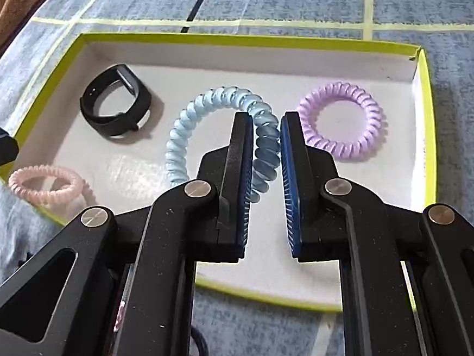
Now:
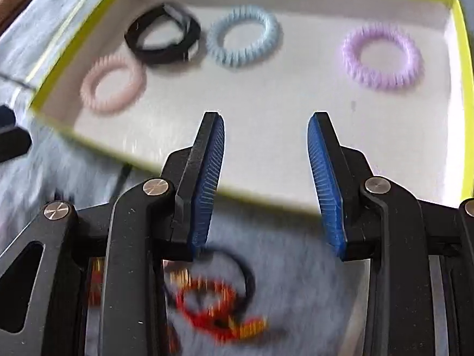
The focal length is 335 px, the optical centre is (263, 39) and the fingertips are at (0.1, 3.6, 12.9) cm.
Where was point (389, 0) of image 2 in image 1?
[349, 55]
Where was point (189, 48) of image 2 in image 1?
[139, 117]
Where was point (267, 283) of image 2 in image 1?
[219, 352]
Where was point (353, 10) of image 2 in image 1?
[312, 67]
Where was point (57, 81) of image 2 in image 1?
[23, 144]
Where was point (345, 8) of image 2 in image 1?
[303, 65]
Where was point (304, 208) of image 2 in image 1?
[252, 293]
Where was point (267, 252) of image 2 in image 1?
[218, 323]
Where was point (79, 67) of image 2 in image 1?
[41, 131]
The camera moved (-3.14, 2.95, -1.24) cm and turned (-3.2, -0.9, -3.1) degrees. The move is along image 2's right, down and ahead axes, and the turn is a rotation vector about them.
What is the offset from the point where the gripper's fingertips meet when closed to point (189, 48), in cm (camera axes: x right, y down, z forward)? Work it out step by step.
Match in image 1: (139, 117)
Lens distortion: too large to triangulate
Depth ≈ 24.0 cm
Right of the camera = (x - centre x) · depth / focal length = (189 - 263) · 24.0 / 335 = -5.3 cm
Down from the camera = (y - centre y) · depth / focal length = (48 - 39) · 24.0 / 335 = 0.6 cm
From the fingertips = (right, down, depth) - fingertips = (-5.3, 0.6, 24.0) - (0.1, 3.6, 12.9) = (-5.4, -3.0, 11.1) cm
Would closing now pinch that exact spot? no
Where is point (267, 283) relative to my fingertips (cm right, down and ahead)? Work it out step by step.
Match in image 1: (219, 352)
Lens distortion: too large to triangulate
Depth ≈ 13.6 cm
Right of the camera ≈ 0.2 cm
Down from the camera ≈ 12.3 cm
From the fingertips = (right, down, depth) - fingertips = (0.2, 12.3, 13.6) - (0.1, 3.6, 12.9) = (0.1, 8.7, 0.7) cm
Would closing now pinch that exact spot? no
